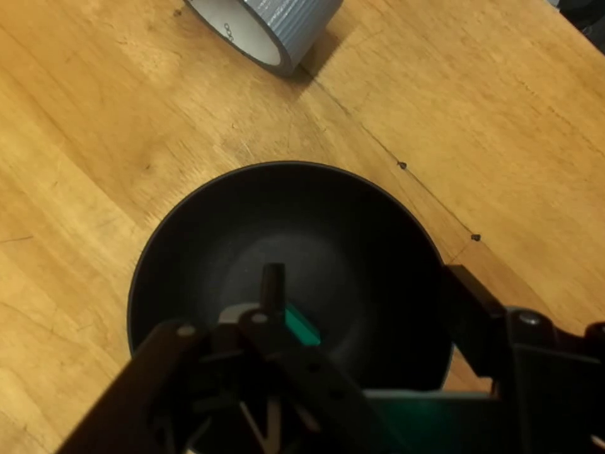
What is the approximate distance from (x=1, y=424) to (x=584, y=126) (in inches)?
17.18

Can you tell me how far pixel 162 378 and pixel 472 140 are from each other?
273 millimetres

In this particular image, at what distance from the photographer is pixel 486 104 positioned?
0.312 meters

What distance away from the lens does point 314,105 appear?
31.0 centimetres

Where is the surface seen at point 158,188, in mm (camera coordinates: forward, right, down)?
(307, -97, -26)

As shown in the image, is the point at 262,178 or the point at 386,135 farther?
the point at 386,135

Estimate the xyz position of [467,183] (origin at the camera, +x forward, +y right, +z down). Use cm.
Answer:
(31.1, 10.9, -2.9)

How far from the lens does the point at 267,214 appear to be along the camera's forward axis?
0.290 metres

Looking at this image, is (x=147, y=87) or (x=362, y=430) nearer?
(x=362, y=430)

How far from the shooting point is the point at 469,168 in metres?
0.311

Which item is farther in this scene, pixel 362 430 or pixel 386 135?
pixel 386 135

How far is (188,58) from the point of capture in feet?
1.010

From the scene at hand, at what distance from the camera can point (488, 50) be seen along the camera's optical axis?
1.023ft

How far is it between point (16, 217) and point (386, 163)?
25.2 cm

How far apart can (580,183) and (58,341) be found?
362mm

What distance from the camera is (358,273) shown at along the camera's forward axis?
0.298 metres

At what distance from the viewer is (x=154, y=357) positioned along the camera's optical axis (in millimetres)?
103

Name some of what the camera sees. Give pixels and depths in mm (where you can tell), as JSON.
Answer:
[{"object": "black bowl", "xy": [286, 180], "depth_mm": 266}, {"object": "small green block", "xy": [302, 326]}]
